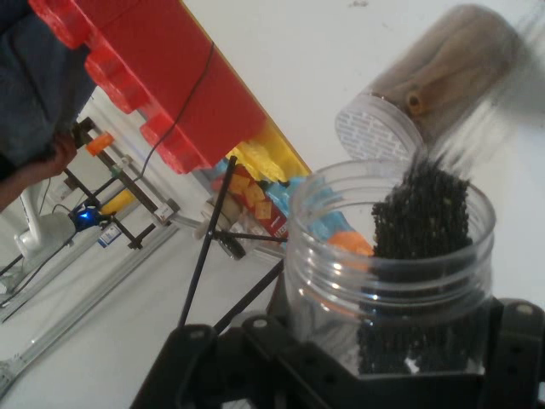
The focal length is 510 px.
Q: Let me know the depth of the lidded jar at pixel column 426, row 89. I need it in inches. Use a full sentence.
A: From the viewpoint of this photo, the lidded jar at pixel column 426, row 89 is 12.6 in away.
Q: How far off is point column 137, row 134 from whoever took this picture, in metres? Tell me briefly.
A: Point column 137, row 134 is at a depth of 1.541 m.
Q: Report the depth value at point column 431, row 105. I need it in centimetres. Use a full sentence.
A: Point column 431, row 105 lies at roughly 32.1 cm from the camera.
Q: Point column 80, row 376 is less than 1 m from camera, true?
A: No.
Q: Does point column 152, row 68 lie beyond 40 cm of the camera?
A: Yes.
